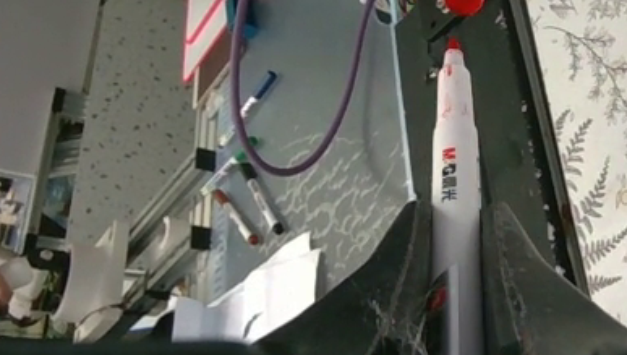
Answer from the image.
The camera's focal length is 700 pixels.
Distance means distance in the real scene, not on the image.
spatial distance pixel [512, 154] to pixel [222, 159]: 51 centimeters
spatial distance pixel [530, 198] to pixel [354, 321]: 36 centimeters
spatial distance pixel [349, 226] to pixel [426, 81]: 14 centimeters
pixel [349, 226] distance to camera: 61 centimeters
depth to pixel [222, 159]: 89 centimeters
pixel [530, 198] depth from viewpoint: 42 centimeters
